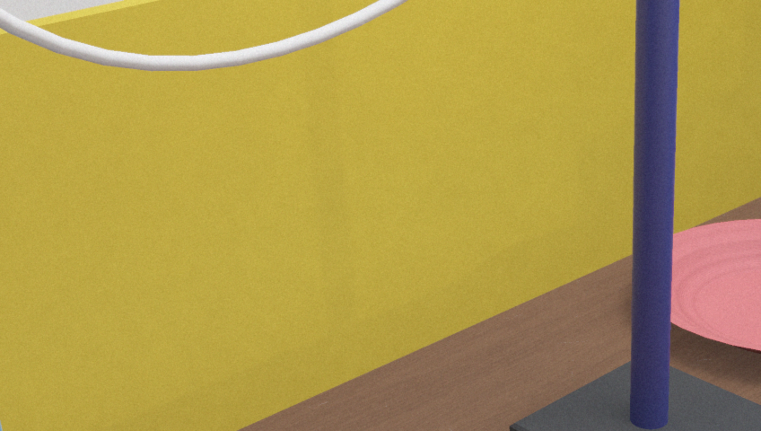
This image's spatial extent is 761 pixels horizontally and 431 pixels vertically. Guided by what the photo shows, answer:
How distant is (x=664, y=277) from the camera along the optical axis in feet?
2.099

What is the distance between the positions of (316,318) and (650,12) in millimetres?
459

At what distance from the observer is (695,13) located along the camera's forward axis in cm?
116.4

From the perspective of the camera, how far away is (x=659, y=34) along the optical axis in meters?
0.591

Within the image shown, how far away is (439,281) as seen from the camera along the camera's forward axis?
3.441 ft

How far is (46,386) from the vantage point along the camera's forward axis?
844 mm

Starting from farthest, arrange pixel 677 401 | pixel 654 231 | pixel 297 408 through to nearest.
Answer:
pixel 297 408, pixel 677 401, pixel 654 231

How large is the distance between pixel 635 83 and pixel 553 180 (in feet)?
1.630

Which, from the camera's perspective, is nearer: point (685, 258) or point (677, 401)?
point (677, 401)

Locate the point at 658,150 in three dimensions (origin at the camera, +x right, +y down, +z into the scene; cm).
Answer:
(13.4, -3.1, 61.3)

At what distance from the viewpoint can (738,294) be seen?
2.735 feet

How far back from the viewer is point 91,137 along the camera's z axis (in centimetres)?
81.6

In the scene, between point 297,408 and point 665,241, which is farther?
point 297,408

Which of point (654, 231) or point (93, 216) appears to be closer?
point (654, 231)

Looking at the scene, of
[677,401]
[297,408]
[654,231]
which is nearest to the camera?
[654,231]

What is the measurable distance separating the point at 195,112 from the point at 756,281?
1.291ft

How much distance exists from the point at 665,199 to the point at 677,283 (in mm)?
230

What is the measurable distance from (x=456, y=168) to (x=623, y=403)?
365mm

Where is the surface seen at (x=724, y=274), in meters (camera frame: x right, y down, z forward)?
(0.233, 0.040, 0.860)

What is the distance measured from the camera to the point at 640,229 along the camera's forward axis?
0.632 meters

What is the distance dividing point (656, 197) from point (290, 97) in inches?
13.94

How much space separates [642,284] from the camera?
25.30 inches

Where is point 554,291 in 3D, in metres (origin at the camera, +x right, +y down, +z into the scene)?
(0.118, 0.052, 0.864)
